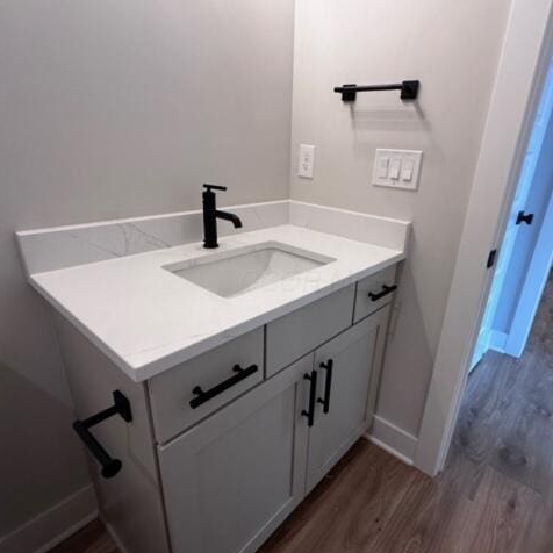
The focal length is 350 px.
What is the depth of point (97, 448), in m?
0.653
